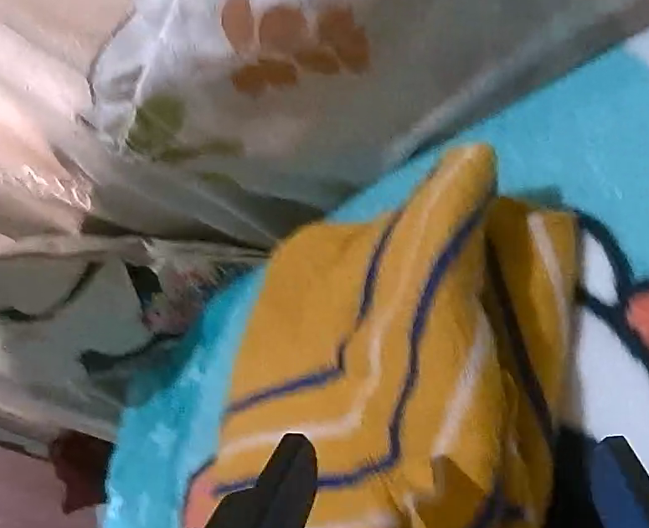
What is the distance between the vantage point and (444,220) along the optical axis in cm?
20.1

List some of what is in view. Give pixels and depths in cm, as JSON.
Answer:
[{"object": "yellow striped garment", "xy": [410, 484], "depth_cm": 15.2}]

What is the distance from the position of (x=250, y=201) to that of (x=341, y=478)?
0.335 m

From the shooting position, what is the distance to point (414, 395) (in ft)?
0.556

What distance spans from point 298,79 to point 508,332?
171 mm

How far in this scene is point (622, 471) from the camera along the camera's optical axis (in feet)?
0.272

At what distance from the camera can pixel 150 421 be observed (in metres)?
0.640

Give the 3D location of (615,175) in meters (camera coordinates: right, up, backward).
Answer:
(0.119, 0.039, -0.188)

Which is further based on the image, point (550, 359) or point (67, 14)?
point (67, 14)

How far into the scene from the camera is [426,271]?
19.1 cm

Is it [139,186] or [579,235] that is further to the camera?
[139,186]

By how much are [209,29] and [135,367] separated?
1.624 feet

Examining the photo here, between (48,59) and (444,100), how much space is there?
0.287 meters

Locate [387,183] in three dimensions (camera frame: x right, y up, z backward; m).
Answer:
(0.040, 0.052, -0.332)

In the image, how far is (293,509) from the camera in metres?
0.096

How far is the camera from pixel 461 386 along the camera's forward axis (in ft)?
0.532

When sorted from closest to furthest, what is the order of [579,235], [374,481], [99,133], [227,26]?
[374,481] → [579,235] → [227,26] → [99,133]

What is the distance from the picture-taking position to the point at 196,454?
465 mm
